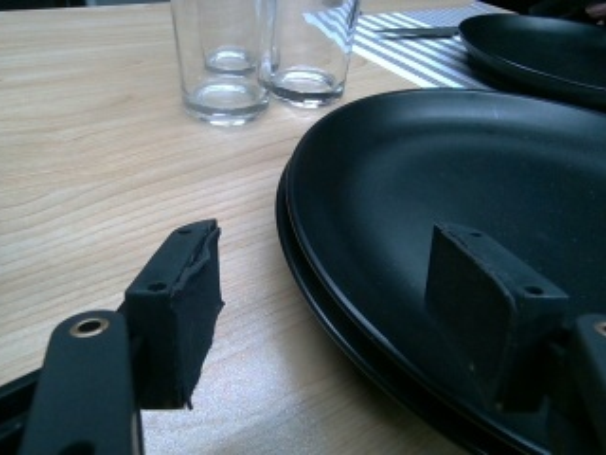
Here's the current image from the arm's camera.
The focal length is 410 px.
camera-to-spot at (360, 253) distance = 0.153 m
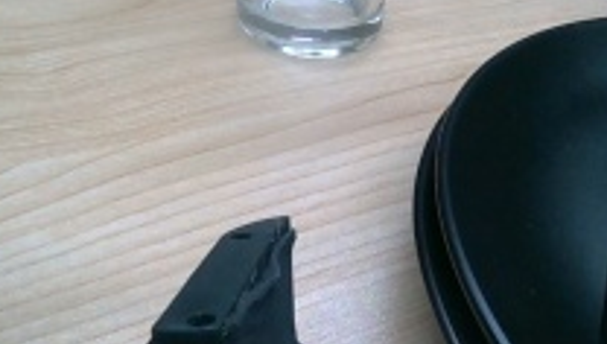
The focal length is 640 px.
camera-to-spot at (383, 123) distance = 0.215 m
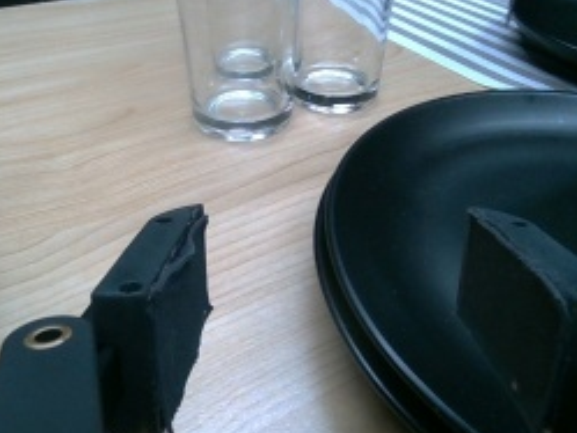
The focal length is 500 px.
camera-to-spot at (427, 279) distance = 0.175 m
